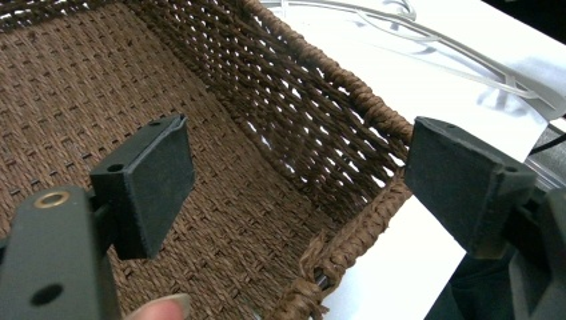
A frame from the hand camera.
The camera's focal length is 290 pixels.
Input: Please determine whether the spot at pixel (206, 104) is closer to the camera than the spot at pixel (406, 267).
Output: Nope
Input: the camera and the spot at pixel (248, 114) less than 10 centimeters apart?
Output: Nope
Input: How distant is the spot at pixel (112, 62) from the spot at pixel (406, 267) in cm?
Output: 32.7 centimeters
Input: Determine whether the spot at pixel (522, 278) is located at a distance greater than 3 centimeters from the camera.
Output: Yep
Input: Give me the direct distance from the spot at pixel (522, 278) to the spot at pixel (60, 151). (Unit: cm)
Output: 28.3 centimeters
